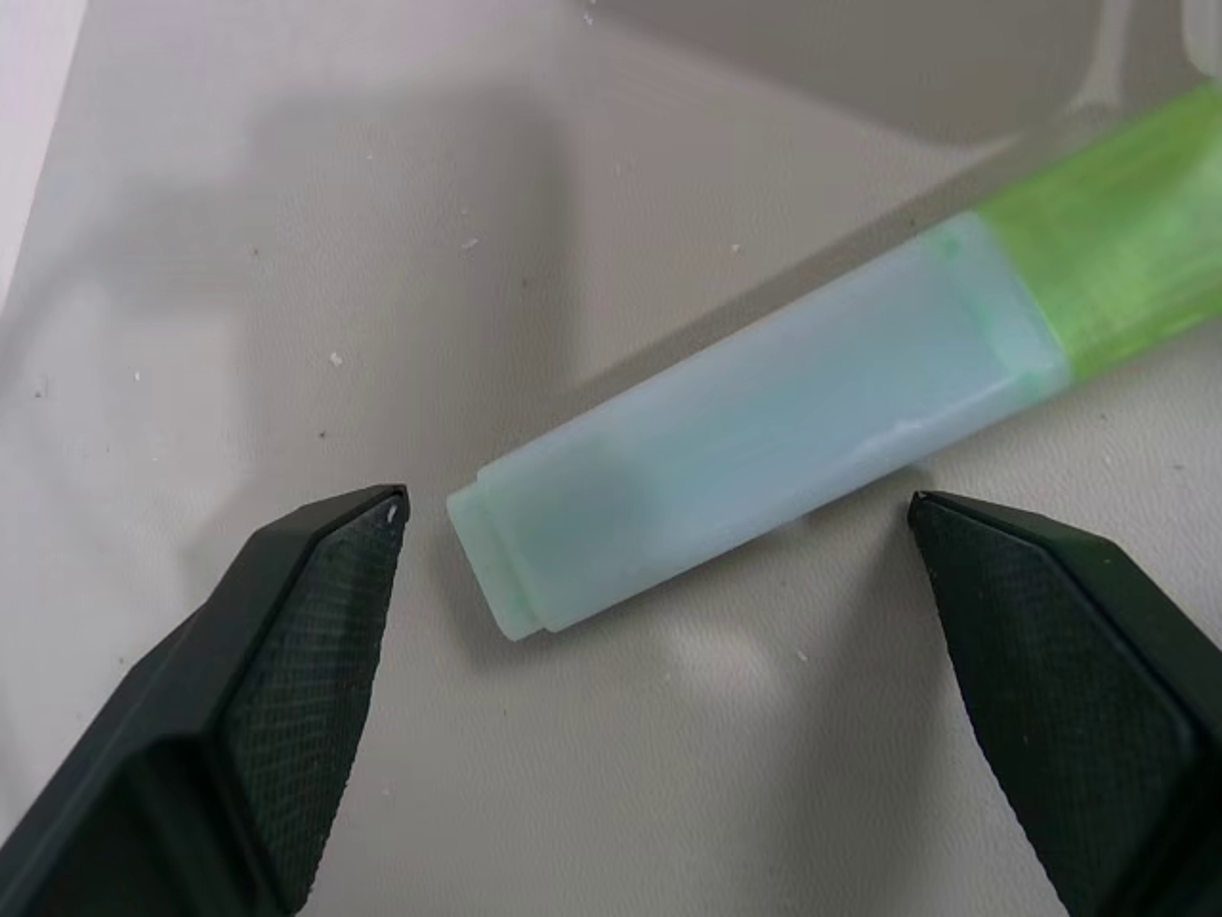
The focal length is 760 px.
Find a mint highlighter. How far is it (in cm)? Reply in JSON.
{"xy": [766, 428], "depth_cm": 9.0}
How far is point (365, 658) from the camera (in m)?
0.088
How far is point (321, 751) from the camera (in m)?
0.074
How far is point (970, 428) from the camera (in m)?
0.088
